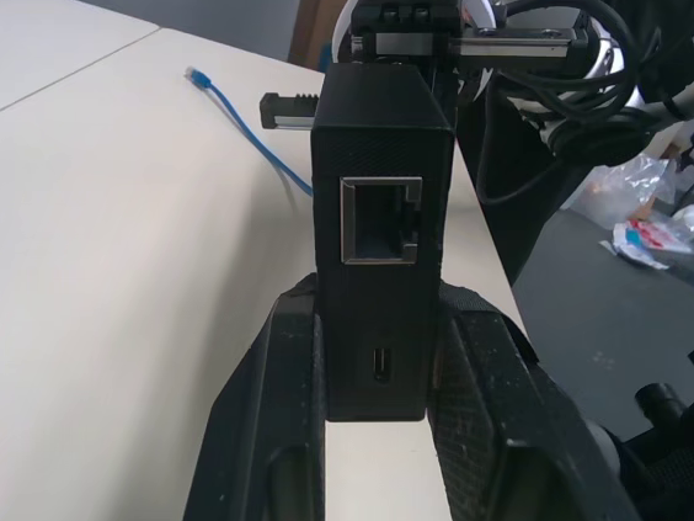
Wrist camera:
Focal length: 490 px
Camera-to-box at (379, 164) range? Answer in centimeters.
7.5 cm.
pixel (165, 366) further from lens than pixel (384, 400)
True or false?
True.
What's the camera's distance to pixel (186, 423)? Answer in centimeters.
19.8 cm.
